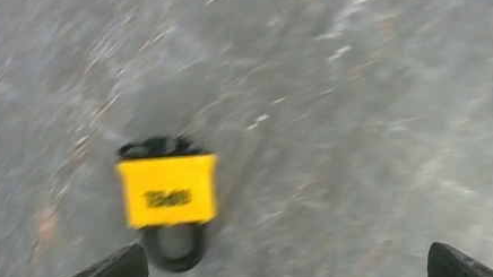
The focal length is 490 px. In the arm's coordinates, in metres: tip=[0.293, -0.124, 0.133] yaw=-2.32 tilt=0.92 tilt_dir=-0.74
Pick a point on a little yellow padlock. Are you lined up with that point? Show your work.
Little yellow padlock: at (165, 167)
Going straight down, the gripper lands at: (290, 235)
Error right in the image ≈ -0.062 m
Error up in the image ≈ 0.036 m
Image right, in the arm's axes = (cos(yaw), sin(yaw)) = (cos(-2.32), sin(-2.32)) = (-0.681, -0.732)
Image up, in the arm's axes = (-sin(yaw), cos(yaw)) = (0.732, -0.681)
Move = error right × image right + error up × image up = -0.062 × (-0.681, -0.732) + 0.036 × (0.732, -0.681) = (0.069, 0.021) m
New position = tip + move = (0.293, -0.124) + (0.069, 0.021) = (0.362, -0.103) m
Length of the move = √(0.069² + 0.021²) = 0.072 m
Lined up (within 0.02 m)? 0.072 ≥ 0.02, so no
